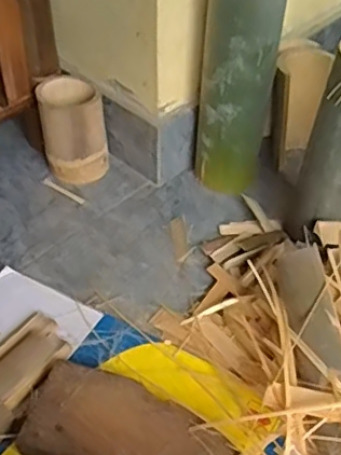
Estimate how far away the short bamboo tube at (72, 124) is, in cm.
89.0
